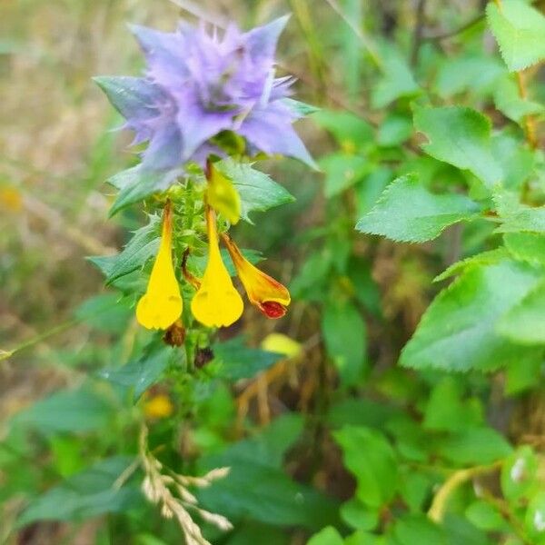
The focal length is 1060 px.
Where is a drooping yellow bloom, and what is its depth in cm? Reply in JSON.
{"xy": [162, 284], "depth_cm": 16.5}
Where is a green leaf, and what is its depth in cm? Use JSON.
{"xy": [471, 321], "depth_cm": 14.5}
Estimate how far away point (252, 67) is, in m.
0.160
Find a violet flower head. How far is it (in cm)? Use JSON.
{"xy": [206, 94], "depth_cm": 15.5}
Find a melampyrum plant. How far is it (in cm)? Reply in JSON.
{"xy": [198, 195], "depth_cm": 17.5}
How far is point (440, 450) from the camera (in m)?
0.226
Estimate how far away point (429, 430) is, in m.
0.234
